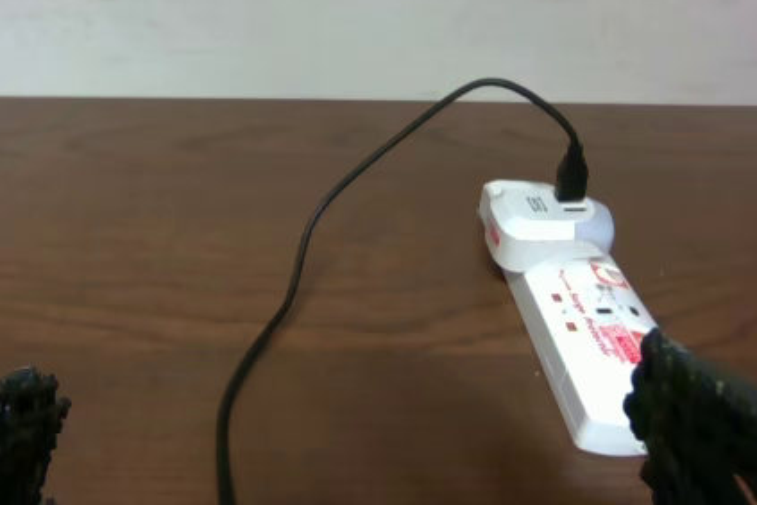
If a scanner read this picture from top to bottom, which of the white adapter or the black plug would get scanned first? the black plug
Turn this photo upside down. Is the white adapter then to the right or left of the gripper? left
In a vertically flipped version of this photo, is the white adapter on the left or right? right
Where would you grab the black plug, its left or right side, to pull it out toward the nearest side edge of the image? right
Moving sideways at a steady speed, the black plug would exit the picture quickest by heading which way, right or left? right
